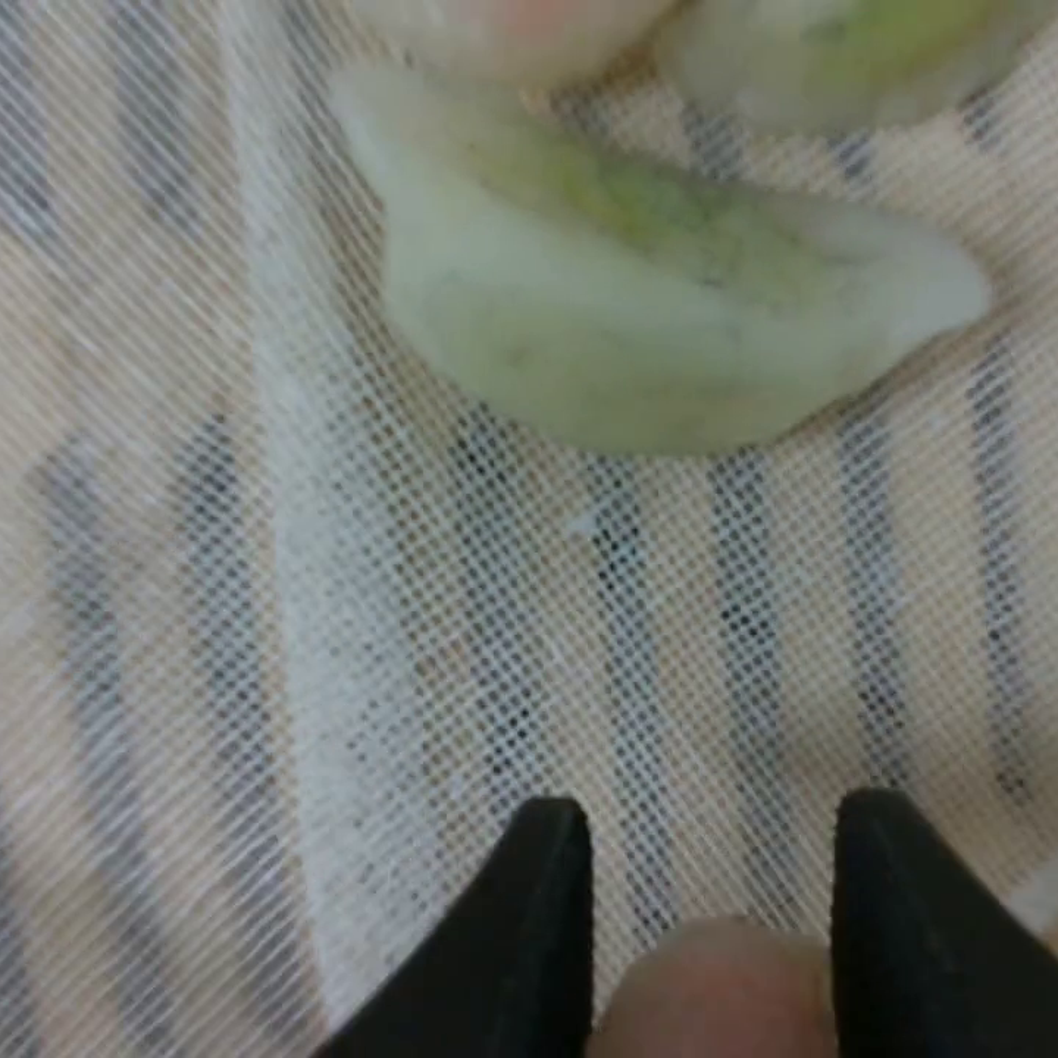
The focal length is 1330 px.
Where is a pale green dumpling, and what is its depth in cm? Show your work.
Location: (657, 306)
Edges: (584, 448), (669, 168)
Span in pixels = √((669 - 584)² + (448 - 168)²) = 293 px
True span ≈ 3.1 cm
Distance = focal length × true span / span in pixels = 1330 × 3.1 / 293 = 14.1 cm
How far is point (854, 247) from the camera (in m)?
0.143
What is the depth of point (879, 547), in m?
0.151
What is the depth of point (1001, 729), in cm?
15.5
